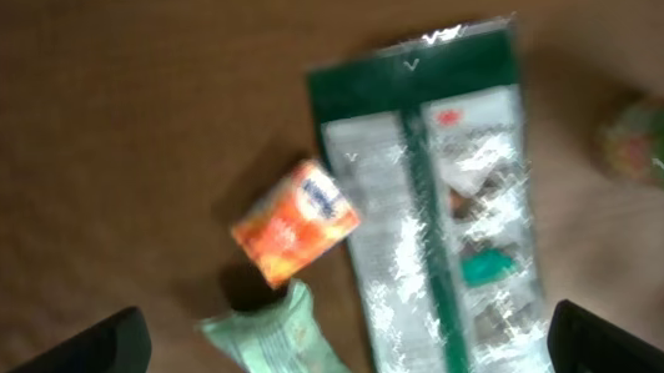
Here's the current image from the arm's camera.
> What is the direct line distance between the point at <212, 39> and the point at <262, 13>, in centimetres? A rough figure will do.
4 cm
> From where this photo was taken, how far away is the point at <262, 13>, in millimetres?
263 mm
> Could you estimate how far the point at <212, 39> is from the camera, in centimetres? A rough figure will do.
27 cm
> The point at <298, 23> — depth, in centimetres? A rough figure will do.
26 cm
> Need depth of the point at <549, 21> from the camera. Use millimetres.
270 mm
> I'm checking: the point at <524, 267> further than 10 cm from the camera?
Yep
